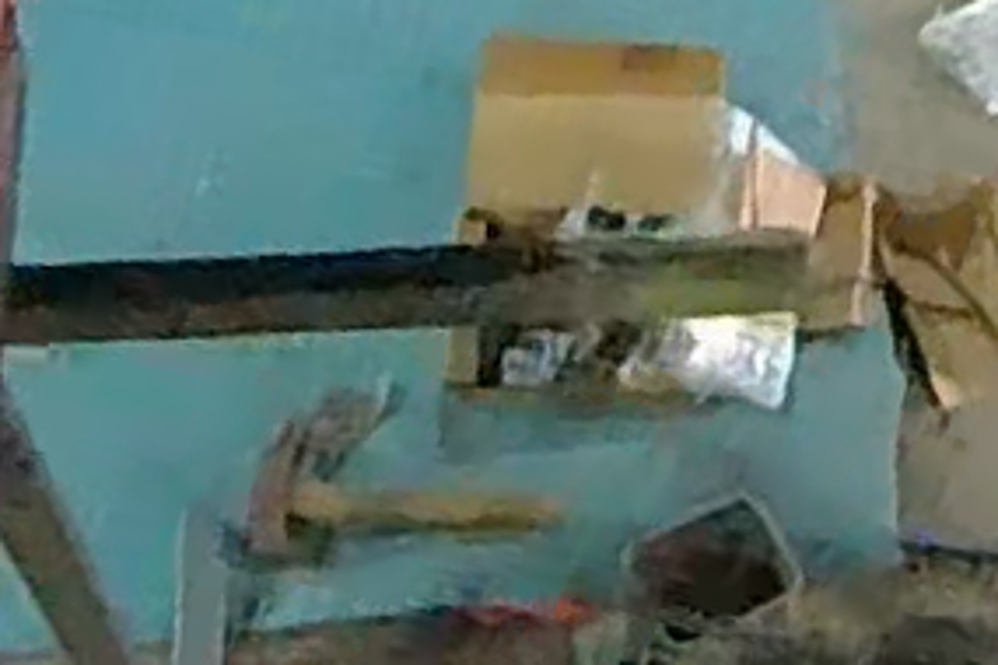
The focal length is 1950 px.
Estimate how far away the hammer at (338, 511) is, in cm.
181.3
